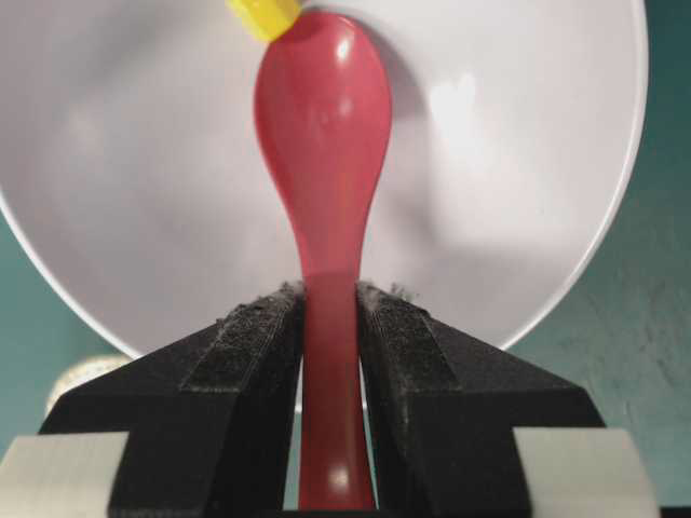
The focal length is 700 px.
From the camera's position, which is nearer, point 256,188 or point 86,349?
point 256,188

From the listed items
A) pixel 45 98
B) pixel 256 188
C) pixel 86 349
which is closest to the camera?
pixel 45 98

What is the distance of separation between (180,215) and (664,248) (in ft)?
0.49

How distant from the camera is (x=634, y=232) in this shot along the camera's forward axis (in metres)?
0.22

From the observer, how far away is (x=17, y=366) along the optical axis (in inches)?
10.56

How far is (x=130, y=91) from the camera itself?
18.7cm

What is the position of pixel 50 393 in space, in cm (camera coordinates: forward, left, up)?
(27.2, 11.3, -4.8)

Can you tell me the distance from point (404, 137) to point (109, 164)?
8.4cm

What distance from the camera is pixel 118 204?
0.618 feet

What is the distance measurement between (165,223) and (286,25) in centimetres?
6.4

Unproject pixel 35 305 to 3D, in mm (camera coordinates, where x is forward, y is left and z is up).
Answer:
(256, 112, -13)

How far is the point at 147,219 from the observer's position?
0.635ft

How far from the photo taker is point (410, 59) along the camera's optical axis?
0.651 ft

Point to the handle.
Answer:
(332, 325)

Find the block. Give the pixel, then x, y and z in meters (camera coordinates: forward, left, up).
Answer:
[261, 16], at (0.187, 0.021, 0.067)

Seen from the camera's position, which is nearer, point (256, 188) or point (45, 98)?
point (45, 98)

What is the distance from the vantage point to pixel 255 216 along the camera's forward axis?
8.19 inches

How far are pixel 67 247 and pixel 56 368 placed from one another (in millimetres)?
110

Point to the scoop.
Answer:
[325, 108]

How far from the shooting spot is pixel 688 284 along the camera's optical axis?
224 millimetres
